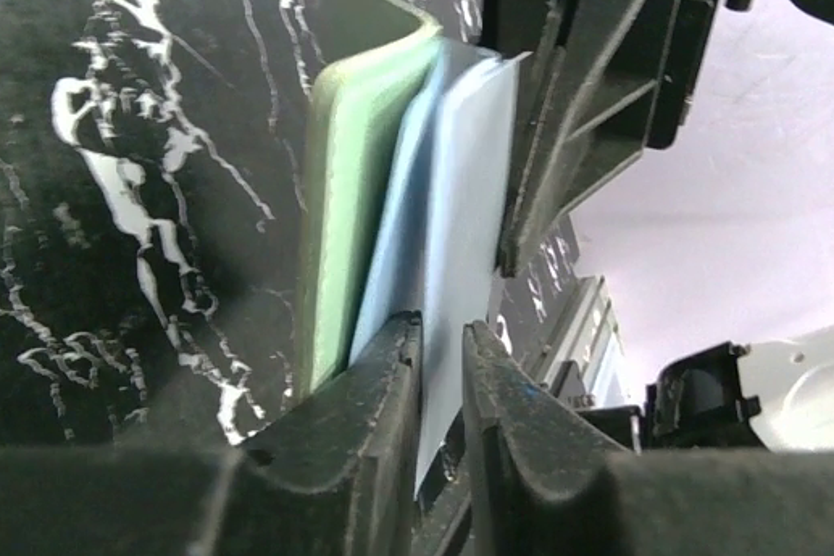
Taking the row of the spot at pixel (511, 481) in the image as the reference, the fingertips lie above it.
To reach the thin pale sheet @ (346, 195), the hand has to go left.
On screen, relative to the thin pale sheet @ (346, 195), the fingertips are lower.
